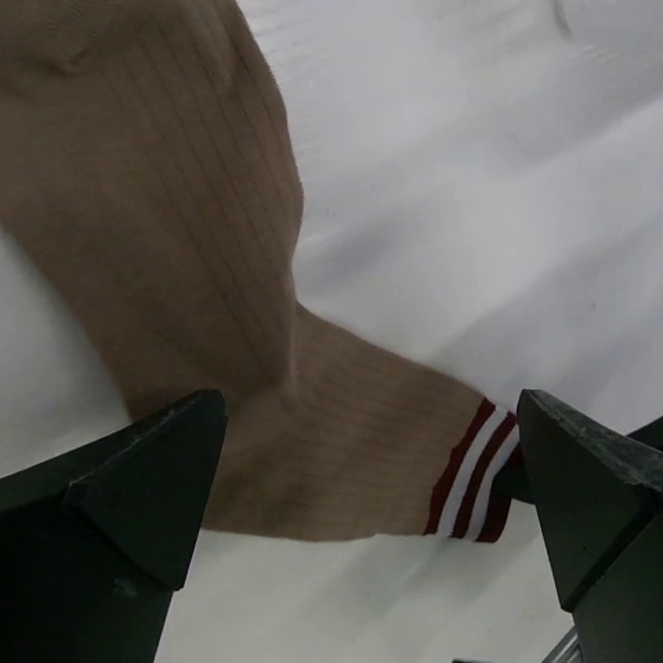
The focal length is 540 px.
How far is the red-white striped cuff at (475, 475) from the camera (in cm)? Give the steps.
Physical size ≈ 7.3 cm
Endpoints: (463, 538), (490, 403)
Size in the image = √((490 - 463)² + (538 - 403)²) = 138 px
Depth = focal length · physical size / size in the image = 540 · 7.3 / 138 = 28.6 cm
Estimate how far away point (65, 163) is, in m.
0.14
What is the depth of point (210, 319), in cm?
16.0
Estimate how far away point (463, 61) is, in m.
0.21
